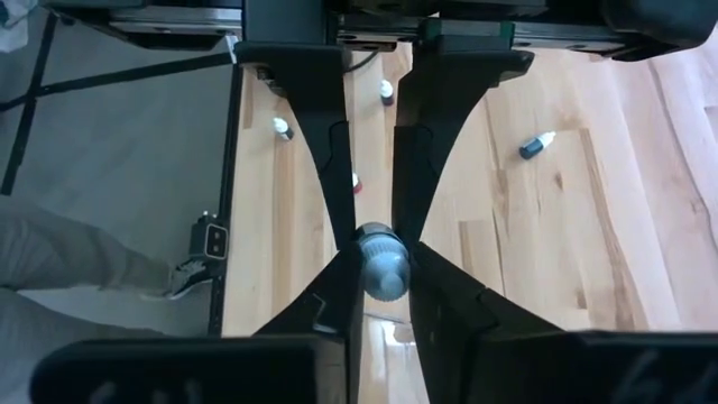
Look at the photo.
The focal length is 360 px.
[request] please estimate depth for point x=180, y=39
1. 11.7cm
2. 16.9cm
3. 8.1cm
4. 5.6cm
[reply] 1
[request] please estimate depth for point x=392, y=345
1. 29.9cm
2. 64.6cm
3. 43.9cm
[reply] 3
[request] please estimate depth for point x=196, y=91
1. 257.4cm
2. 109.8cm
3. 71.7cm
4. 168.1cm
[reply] 4
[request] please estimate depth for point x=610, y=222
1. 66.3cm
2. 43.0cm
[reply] 2
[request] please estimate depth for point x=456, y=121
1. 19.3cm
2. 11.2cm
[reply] 2
